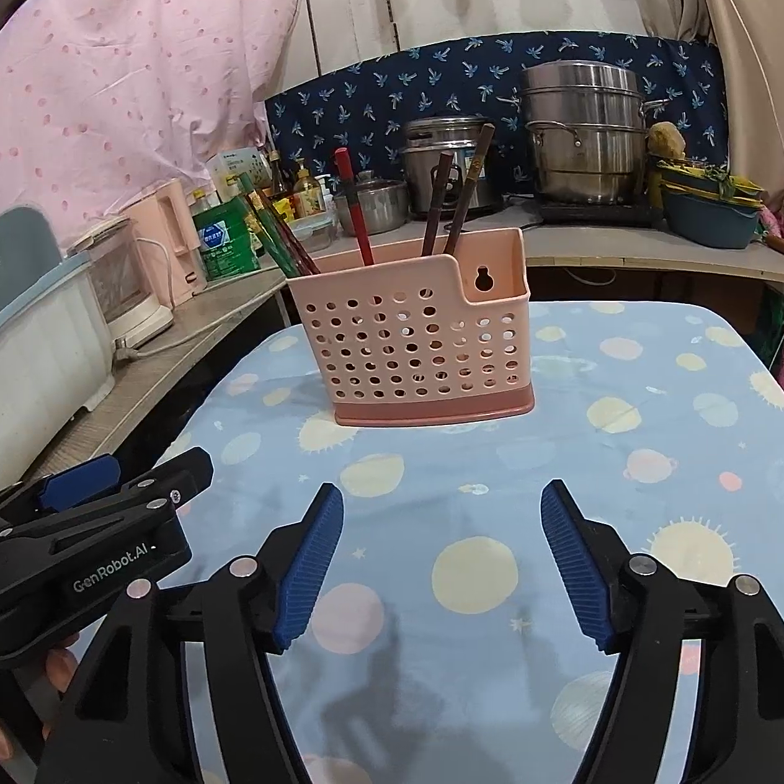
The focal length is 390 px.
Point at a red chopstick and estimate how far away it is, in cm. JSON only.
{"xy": [341, 152], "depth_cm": 19.2}
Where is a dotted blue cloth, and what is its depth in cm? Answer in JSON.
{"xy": [441, 662], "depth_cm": 17.4}
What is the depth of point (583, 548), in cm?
8.1
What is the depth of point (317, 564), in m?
0.09
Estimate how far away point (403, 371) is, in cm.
31.3
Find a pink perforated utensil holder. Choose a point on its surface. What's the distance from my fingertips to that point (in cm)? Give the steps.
Where the fingertips would meet: pixel (445, 500), depth ~ 12.9 cm
Pink perforated utensil holder: pixel (414, 340), depth ~ 29.5 cm
Ahead = object depth - fingertip depth = 29.5 - 12.9 = 16.6 cm
Right of the fingertips ~ -2.3 cm
Down from the fingertips ~ -7.8 cm
Total distance = sqrt(ahead**2 + right**2 + down**2) = sqrt(16.6**2 + (-2.3)**2 + (-7.8)**2) = 18.5 cm
